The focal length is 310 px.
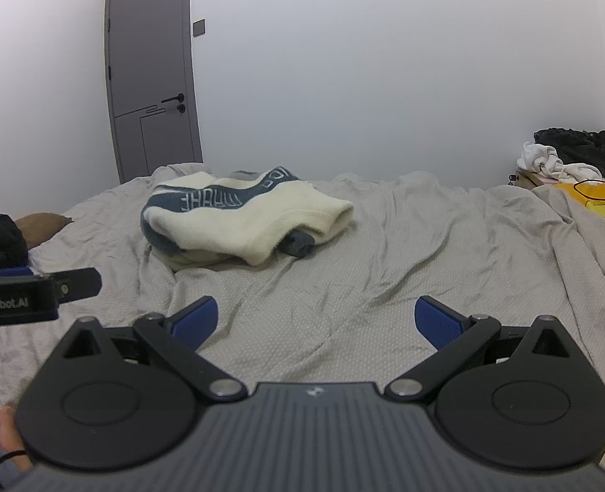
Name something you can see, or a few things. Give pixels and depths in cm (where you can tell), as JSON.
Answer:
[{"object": "cable", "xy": [603, 198]}, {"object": "black bag", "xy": [586, 151]}, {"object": "bedspread", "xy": [436, 259], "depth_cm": 44.0}]

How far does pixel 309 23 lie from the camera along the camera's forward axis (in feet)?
3.34

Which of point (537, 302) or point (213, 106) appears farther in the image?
point (213, 106)

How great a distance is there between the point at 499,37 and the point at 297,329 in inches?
47.69

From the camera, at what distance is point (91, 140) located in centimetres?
159.9

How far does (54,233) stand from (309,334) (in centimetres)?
80.5

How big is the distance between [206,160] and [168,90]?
48.3 centimetres

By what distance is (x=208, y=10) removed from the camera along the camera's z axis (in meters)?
1.12

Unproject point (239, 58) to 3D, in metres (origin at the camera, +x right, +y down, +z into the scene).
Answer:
(-0.301, -0.847, 1.198)

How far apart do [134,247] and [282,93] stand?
95.4cm

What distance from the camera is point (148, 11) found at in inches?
48.45

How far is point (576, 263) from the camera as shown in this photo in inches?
13.46

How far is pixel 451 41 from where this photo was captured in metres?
0.86

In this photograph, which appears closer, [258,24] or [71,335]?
[71,335]

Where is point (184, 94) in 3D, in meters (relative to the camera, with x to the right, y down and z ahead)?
(-0.638, -0.794, 1.415)

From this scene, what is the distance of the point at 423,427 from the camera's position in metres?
0.04

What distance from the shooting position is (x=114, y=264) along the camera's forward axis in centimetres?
52.8

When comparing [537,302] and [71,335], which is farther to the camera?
[537,302]
